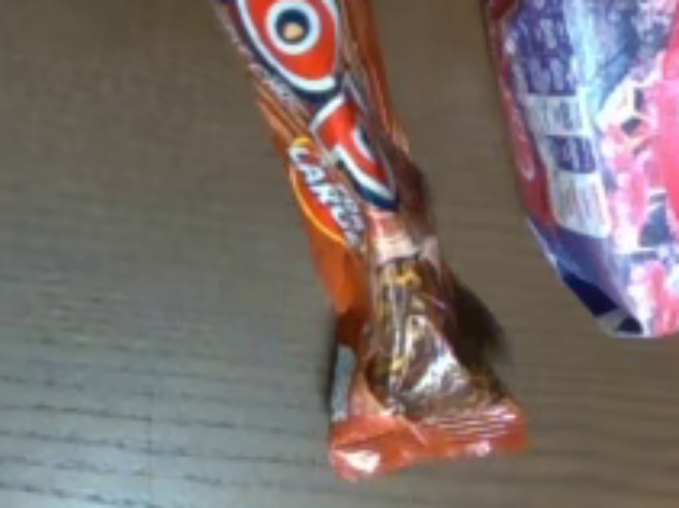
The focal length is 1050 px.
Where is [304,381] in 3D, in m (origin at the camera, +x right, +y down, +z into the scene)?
(-0.009, 0.034, 0.289)

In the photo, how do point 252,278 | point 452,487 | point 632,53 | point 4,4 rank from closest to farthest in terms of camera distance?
1. point 632,53
2. point 4,4
3. point 252,278
4. point 452,487

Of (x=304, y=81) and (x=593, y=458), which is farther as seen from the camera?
(x=593, y=458)

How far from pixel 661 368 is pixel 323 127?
138 millimetres

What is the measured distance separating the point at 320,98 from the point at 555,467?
0.140 metres

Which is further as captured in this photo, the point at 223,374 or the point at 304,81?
the point at 223,374

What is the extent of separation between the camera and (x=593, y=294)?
0.262m

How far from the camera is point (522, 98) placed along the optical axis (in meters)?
0.254

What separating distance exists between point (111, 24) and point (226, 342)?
3.40 inches

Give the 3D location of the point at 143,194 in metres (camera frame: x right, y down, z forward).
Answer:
(-0.049, -0.015, 0.269)

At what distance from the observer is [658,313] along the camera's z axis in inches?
9.69

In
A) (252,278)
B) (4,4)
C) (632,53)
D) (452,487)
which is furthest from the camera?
(452,487)

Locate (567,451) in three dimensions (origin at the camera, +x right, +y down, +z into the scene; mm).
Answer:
(69, 59, 311)

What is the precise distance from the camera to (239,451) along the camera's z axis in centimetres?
28.9

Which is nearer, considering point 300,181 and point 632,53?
point 632,53

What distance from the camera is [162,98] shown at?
0.870 ft

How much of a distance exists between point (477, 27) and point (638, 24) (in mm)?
62

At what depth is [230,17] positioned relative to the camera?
243 mm

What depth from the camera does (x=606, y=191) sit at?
23.6 centimetres

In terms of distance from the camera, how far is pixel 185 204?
0.272 metres

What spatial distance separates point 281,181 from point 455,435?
0.263ft

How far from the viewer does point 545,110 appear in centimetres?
24.2

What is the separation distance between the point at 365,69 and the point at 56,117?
76 mm
